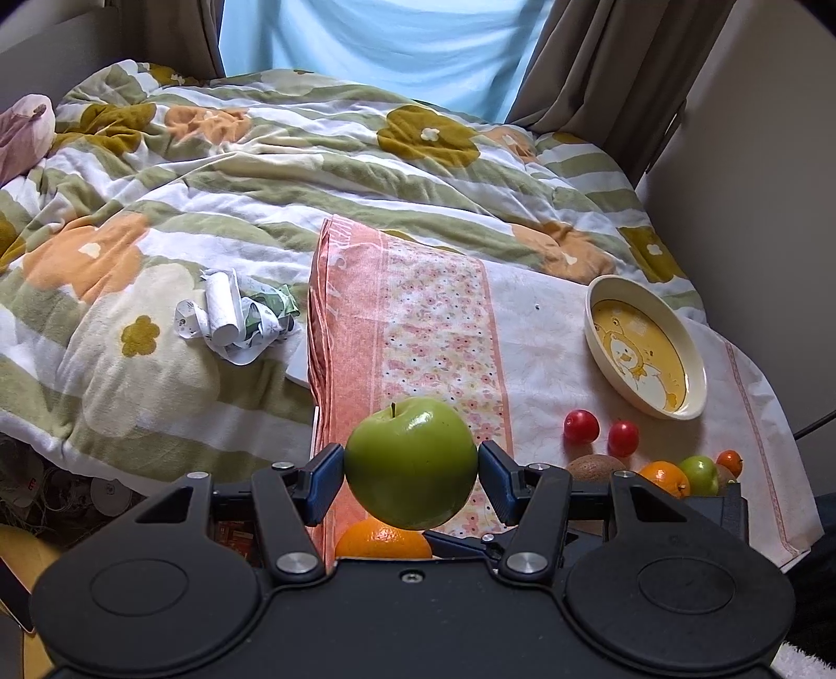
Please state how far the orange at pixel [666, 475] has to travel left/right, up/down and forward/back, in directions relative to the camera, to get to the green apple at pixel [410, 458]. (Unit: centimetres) 21.9 left, 6.4 up, 14.4 back
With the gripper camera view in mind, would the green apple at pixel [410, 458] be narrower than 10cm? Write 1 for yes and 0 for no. 1
